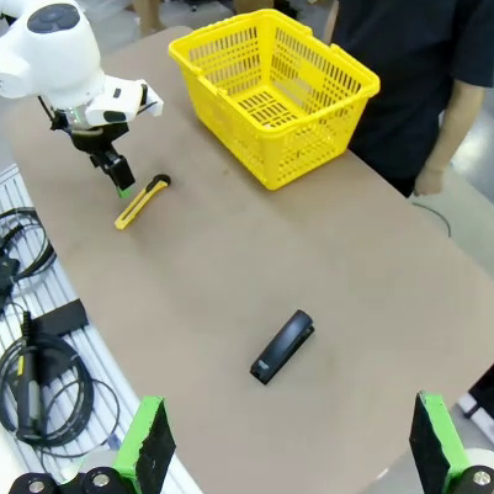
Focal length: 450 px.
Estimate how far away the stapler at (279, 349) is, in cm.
64.7
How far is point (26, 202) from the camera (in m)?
0.997
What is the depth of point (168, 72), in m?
1.031
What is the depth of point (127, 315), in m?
0.697
